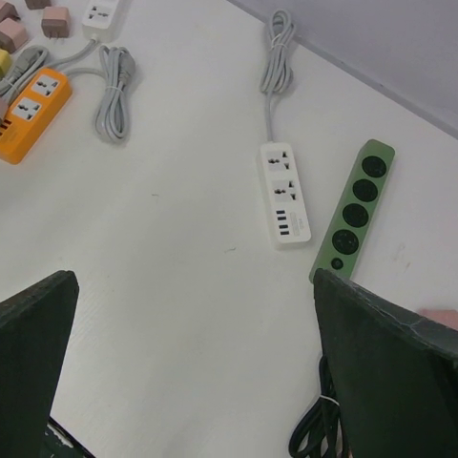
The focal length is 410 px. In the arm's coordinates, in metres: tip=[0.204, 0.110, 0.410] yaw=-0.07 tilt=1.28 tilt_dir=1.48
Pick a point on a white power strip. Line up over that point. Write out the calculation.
White power strip: at (287, 221)
Where the gripper would land: (181, 364)
Offset right in the image: about 0.144 m
Offset up in the image: about 0.186 m
Image right, in the arm's axes = (cos(yaw), sin(yaw)) = (cos(-0.07), sin(-0.07)) = (0.998, -0.070)
Image up, in the arm's axes = (-sin(yaw), cos(yaw)) = (0.070, 0.998)
Move = offset right * image right + offset up * image up = 0.144 * (0.998, -0.070) + 0.186 * (0.070, 0.998) = (0.157, 0.176) m
New position = tip + move = (0.204, 0.110) + (0.157, 0.176) = (0.361, 0.286) m
Distance to move = sqrt(0.157^2 + 0.176^2) = 0.236 m
Lined up already (within 0.02 m)? 0.236 >= 0.02, so no
